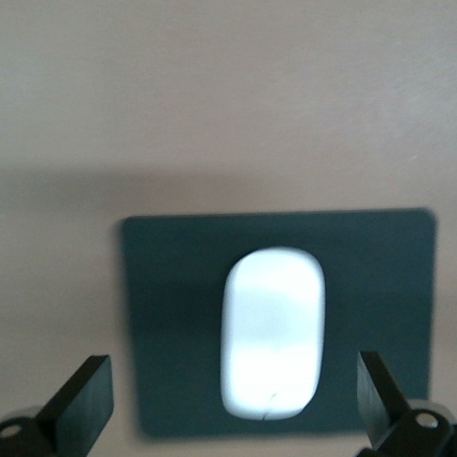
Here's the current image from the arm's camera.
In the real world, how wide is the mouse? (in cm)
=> About 6.7 centimetres
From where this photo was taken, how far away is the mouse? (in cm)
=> About 27.1 centimetres
